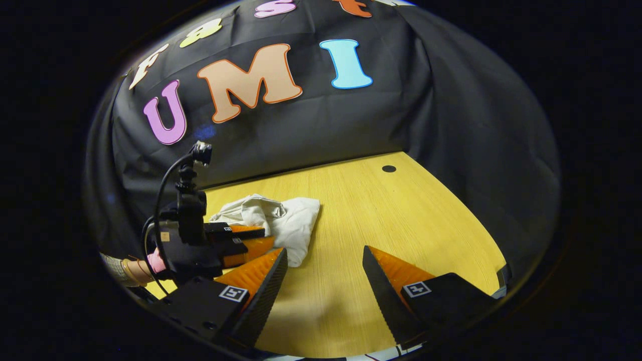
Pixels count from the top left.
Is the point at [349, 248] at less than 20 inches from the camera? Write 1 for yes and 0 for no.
1
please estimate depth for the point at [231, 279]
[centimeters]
Approximately 8.6 centimeters
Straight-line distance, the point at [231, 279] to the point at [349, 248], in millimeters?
Approximately 292 millimeters
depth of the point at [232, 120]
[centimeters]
Approximately 50.0 centimeters
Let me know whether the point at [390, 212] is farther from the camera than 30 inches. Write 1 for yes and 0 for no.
0
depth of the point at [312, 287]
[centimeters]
Approximately 26.3 centimeters
